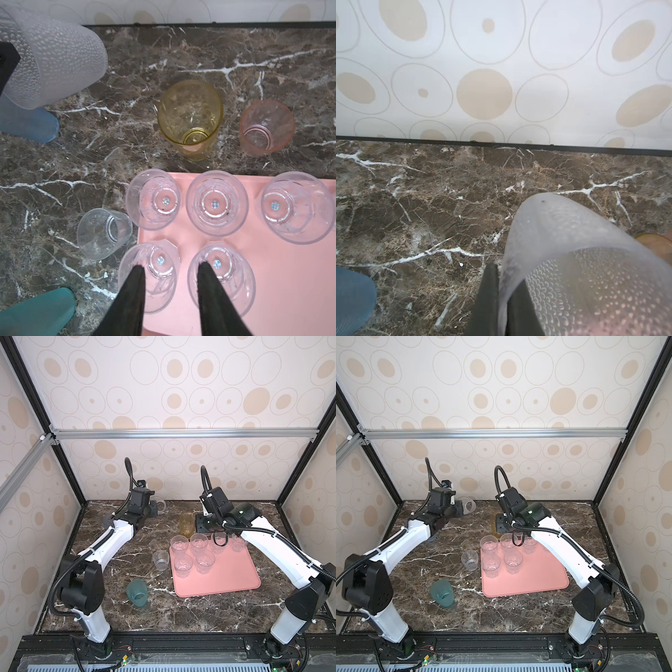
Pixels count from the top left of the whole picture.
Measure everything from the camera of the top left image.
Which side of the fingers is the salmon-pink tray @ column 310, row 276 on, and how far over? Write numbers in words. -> Right twenty-two centimetres.
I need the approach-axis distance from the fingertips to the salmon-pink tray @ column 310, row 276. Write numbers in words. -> Thirteen centimetres.
